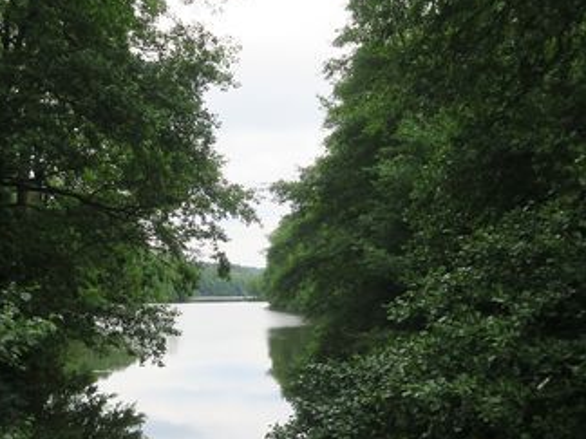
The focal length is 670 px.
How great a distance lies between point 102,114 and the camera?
10.2 meters

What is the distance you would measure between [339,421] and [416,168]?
9.38m

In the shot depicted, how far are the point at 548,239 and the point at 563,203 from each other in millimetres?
658

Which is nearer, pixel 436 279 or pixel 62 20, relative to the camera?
pixel 436 279

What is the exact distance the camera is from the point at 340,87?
923 inches

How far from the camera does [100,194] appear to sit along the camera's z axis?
1473cm

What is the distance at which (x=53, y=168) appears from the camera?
1248 centimetres

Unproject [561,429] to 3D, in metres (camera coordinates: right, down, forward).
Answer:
(2.66, 2.08, 6.57)

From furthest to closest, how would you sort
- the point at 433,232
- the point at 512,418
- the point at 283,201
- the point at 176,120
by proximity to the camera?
the point at 283,201, the point at 176,120, the point at 433,232, the point at 512,418

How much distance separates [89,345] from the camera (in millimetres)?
12867

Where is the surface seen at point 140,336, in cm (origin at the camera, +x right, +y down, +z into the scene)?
(-329, 253, 1410)

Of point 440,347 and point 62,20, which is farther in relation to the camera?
point 62,20

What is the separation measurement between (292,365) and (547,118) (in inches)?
802

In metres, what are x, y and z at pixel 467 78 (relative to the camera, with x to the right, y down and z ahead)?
(2.35, -1.89, 9.28)

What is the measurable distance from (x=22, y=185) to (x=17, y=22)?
146 inches

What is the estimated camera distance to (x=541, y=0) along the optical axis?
8.63 m

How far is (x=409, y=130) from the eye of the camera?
16.3 metres

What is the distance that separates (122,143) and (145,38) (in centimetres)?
489

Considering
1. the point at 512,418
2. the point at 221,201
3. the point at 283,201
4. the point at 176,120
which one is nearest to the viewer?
the point at 512,418

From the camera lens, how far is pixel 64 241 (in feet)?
42.1

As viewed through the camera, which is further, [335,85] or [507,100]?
[335,85]

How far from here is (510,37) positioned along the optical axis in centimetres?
931

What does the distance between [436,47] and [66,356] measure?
13363 mm
